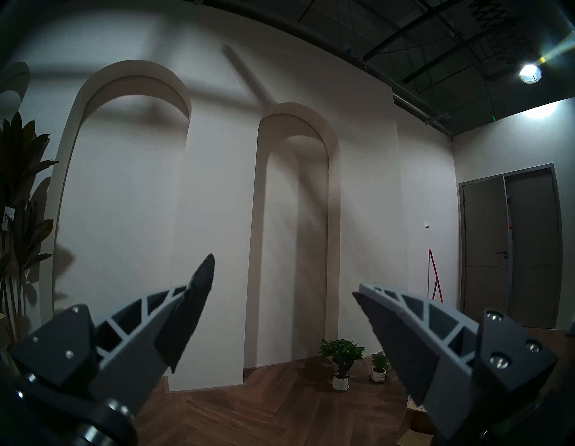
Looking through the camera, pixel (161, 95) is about 1.53 metres away.
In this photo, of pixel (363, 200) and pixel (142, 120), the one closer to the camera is pixel (142, 120).
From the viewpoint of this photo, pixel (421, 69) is 2.96 metres away.
